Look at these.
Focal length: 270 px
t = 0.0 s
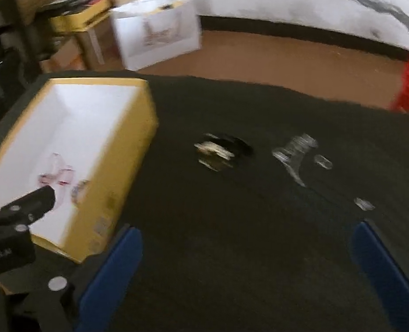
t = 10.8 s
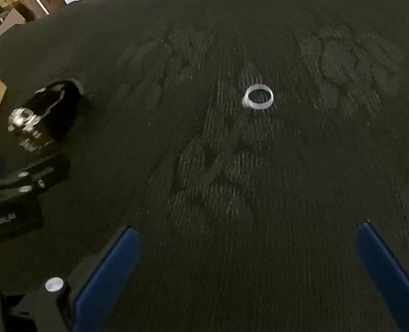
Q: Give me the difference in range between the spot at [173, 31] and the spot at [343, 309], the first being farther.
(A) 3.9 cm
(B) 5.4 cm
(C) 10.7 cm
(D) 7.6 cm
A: C
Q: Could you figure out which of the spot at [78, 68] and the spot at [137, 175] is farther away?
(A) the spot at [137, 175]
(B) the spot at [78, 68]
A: B
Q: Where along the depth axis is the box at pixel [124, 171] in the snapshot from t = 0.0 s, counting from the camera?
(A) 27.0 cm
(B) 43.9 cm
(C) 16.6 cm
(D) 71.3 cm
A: B
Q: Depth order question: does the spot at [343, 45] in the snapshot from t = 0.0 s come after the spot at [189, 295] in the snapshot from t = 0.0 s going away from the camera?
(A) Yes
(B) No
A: A
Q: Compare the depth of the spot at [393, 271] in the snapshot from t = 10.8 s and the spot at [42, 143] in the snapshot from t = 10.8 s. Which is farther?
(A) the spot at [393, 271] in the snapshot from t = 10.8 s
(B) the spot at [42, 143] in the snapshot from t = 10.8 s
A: B
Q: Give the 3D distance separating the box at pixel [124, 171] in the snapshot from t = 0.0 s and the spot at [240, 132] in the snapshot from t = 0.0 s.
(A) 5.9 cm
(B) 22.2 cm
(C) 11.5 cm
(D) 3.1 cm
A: B
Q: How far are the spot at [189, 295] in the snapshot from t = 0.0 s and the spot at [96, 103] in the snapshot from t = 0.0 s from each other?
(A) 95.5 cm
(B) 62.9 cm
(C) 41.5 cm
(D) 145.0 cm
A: C
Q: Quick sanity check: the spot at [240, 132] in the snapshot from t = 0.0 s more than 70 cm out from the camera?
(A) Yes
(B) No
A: B
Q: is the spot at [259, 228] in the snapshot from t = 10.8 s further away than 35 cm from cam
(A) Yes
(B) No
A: B
